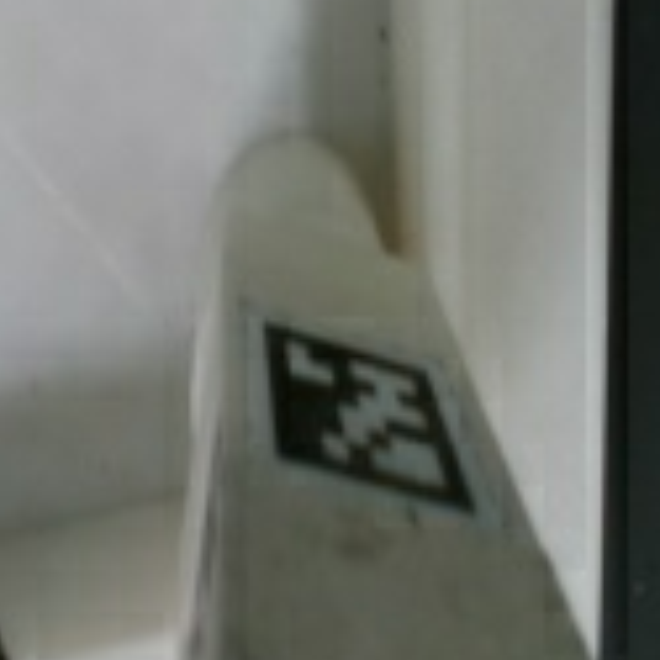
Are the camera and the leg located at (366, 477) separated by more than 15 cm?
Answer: No
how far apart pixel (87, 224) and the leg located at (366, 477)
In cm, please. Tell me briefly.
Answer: approx 7.4 cm
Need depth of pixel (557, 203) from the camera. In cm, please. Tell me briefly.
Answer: Close to 12.1 cm.
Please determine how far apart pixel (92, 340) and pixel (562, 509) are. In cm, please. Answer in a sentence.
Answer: That's roughly 7.9 cm.
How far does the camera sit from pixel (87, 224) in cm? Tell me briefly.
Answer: Close to 13.8 cm.
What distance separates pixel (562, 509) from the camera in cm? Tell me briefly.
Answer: 13.2 cm from the camera.
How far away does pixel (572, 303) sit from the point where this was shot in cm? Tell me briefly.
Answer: About 12.5 cm from the camera.
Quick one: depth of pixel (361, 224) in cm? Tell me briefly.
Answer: 13.5 cm.
